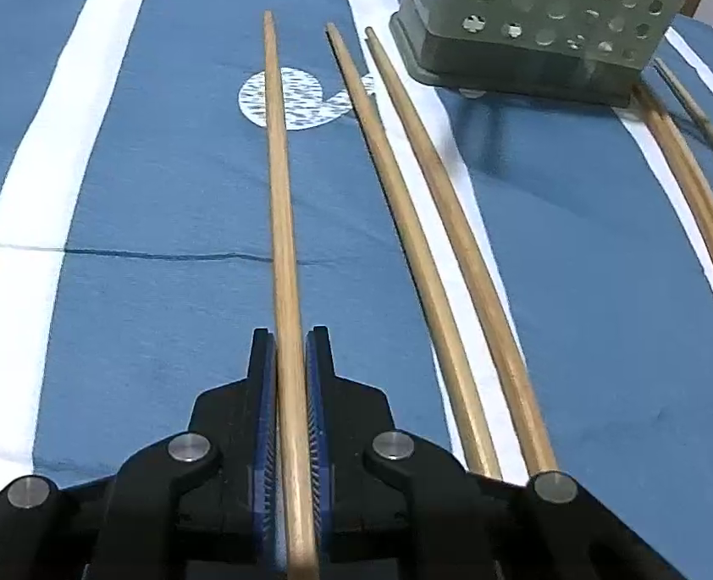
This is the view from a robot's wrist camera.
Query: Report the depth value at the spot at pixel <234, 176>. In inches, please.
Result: 6
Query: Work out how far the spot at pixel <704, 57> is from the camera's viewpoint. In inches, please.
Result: 13
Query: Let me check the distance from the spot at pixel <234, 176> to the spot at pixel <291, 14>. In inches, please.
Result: 4
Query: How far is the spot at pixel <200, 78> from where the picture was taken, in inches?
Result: 7
